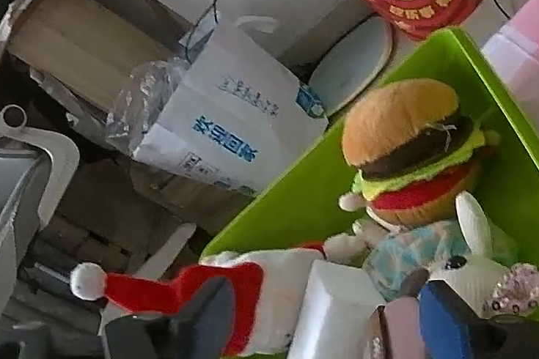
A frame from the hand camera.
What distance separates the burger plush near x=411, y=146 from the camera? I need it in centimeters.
26.9 cm
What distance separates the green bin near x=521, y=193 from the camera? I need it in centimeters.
26.9 cm
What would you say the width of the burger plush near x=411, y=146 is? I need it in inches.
3.0 in
